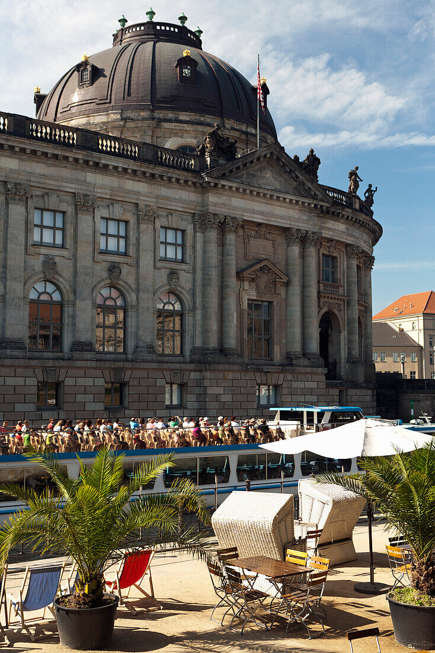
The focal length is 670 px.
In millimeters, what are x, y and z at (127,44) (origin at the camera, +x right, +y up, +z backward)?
(-8212, 25552, -61219)

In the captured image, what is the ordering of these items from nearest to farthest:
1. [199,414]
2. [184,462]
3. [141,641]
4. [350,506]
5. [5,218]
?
[141,641] < [350,506] < [184,462] < [5,218] < [199,414]

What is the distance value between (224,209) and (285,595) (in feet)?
115

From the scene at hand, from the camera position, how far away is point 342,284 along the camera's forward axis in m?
53.6

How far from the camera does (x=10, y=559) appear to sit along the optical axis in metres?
17.9

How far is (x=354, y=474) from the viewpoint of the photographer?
13.8 m

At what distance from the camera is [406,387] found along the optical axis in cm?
6384

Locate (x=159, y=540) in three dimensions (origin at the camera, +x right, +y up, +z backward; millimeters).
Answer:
(-1011, -3738, -11789)

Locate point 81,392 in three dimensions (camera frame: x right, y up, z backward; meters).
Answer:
(-7.67, -3.69, -38.00)

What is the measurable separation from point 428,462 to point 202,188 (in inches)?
1375

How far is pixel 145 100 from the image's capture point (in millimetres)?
55250

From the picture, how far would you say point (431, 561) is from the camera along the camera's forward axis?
11.1 m

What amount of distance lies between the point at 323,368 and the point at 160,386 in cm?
1328

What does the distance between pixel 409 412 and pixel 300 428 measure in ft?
122

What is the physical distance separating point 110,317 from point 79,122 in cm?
2350

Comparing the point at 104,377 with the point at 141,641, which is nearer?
the point at 141,641

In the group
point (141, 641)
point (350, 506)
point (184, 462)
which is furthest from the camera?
point (184, 462)

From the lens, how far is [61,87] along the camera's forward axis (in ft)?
198

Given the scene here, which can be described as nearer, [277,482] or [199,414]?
[277,482]

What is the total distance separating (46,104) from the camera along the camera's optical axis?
2415 inches

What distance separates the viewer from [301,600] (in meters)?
12.1

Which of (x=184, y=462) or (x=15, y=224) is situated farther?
(x=15, y=224)

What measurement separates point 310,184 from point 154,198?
41.3 feet
